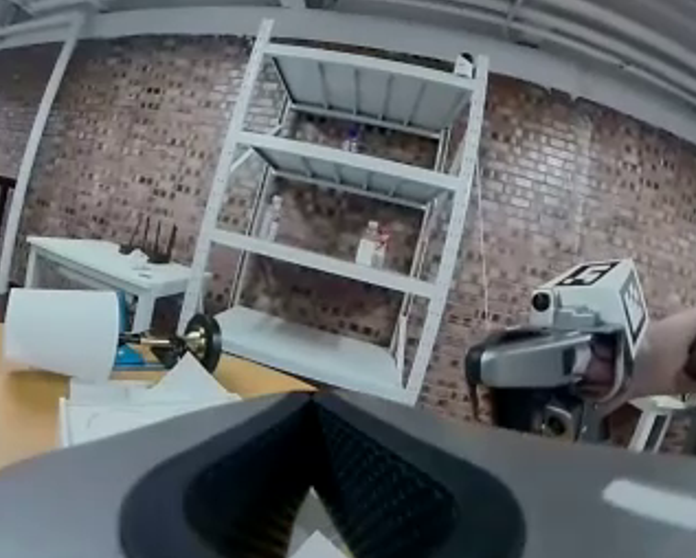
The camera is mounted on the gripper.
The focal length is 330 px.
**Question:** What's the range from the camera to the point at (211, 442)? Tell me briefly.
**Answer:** The point at (211, 442) sits about 76mm away.

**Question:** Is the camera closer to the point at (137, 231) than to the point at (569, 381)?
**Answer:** No

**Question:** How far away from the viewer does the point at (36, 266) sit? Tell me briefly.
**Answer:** Somewhere near 1192mm.

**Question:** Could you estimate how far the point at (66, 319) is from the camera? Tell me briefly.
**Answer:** Around 383mm.

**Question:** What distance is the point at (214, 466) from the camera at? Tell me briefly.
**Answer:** Maybe 67mm.

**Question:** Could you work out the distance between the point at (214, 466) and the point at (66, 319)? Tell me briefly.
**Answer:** 490mm or so.

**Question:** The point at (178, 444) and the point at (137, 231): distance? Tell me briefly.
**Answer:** They're about 2416mm apart.

